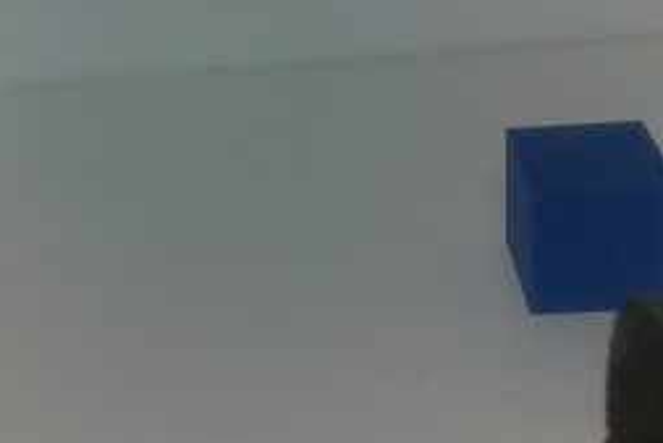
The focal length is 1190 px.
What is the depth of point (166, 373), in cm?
41.6
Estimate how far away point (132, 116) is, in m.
0.61
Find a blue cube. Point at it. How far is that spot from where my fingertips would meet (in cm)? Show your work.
Where the fingertips would meet: at (245, 396), depth: about 11.9 cm
Blue cube: at (593, 216), depth: about 39.9 cm
Ahead = object depth - fingertip depth = 39.9 - 11.9 = 28.0 cm
Right of the fingertips: about 12.6 cm
Down from the fingertips: about 1.2 cm
Straight-line distance = sqrt(ahead^2 + right^2 + down^2) = sqrt(28.0^2 + 12.6^2 + 1.2^2) = 30.7 cm
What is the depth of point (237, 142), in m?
0.57
